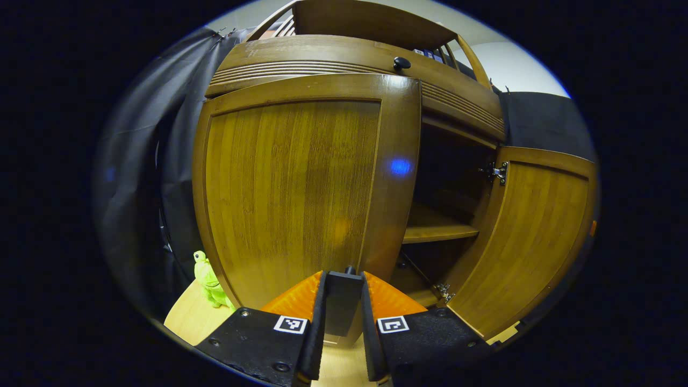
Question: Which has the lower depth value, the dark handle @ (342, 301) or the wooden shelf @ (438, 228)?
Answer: dark handle

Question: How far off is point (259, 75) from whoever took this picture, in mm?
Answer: 148

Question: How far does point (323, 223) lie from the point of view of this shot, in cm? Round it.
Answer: 14

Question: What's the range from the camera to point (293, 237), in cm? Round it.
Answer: 15

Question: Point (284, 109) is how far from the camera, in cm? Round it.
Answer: 12

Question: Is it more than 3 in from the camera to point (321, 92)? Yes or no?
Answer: Yes

